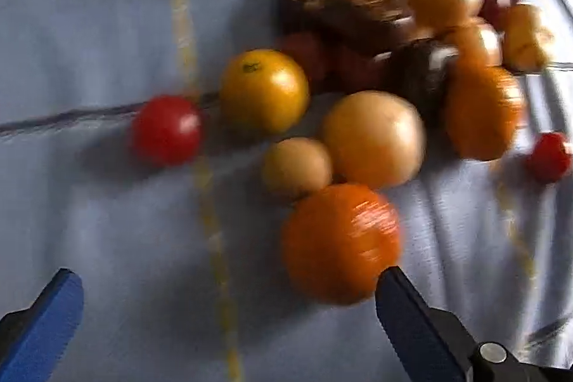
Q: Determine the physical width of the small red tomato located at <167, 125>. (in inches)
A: 1.1in.
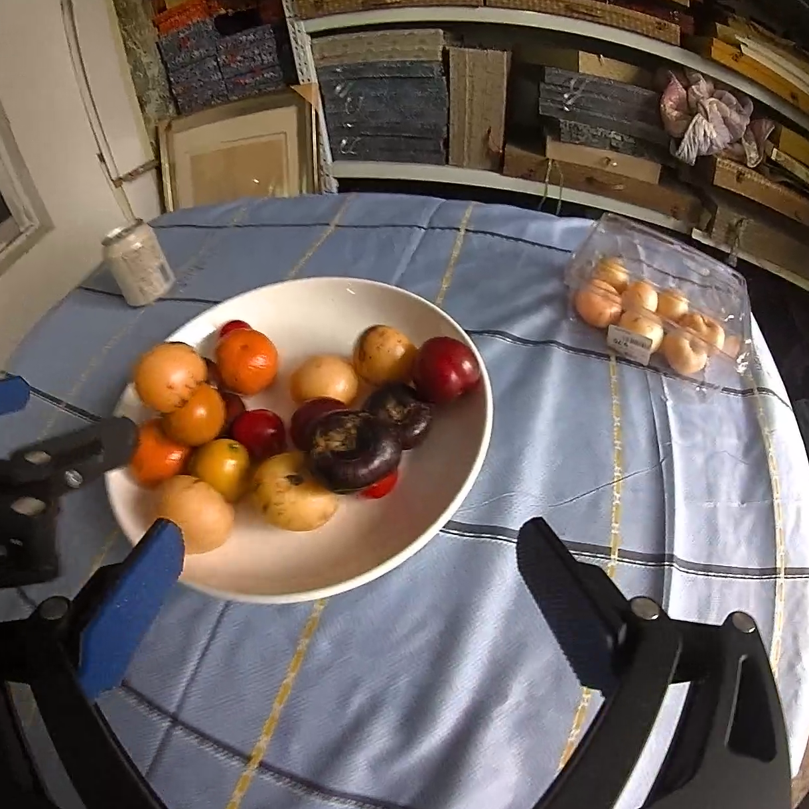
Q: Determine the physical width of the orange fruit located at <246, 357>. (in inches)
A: 1.6in.
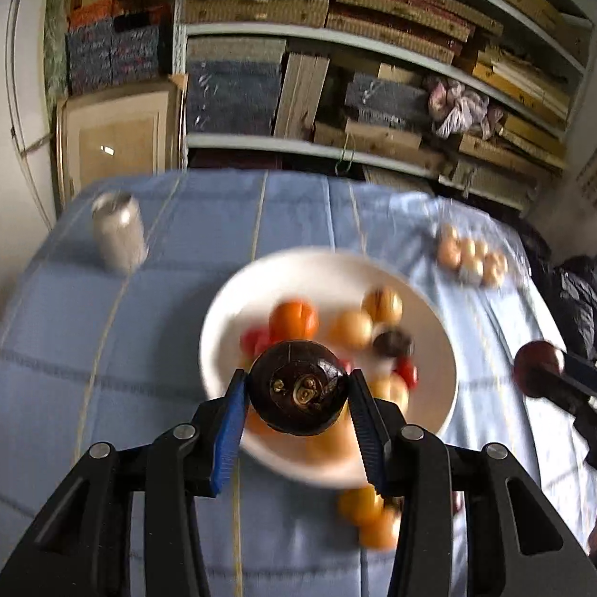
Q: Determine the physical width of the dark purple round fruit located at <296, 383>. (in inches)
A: 1.6in.
